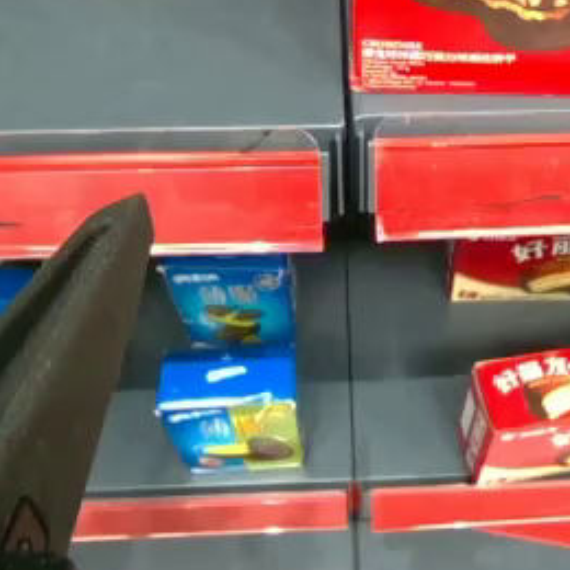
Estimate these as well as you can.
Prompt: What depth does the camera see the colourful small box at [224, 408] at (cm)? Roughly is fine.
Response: Approximately 50 cm

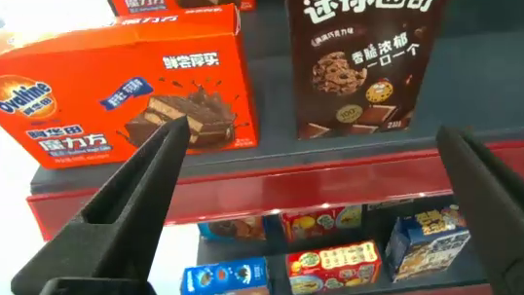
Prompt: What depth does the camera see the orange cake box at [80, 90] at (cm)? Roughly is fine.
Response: Approximately 20 cm

